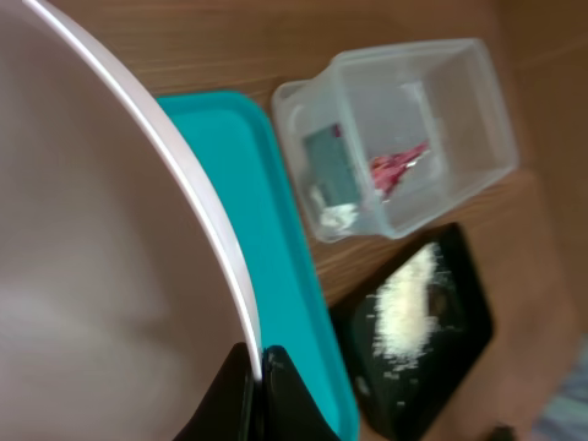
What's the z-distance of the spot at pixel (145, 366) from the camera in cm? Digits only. 11.3
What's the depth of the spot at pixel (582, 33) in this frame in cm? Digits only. 78.6
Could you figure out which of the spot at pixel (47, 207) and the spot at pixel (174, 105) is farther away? spot at pixel (174, 105)
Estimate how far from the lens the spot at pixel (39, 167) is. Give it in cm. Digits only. 9.6
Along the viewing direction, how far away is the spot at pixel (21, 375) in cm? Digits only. 12.3
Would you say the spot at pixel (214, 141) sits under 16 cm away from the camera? no
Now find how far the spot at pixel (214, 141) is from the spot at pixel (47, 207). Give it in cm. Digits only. 29.8
